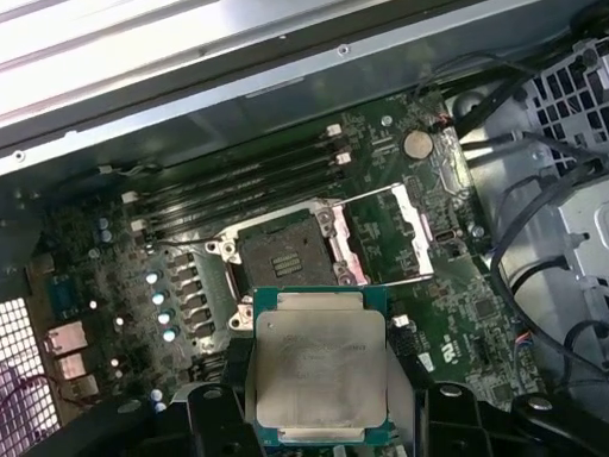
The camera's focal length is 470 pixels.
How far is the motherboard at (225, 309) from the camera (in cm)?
31.4
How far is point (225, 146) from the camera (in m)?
0.340
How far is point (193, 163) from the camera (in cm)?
33.7
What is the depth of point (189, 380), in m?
0.324
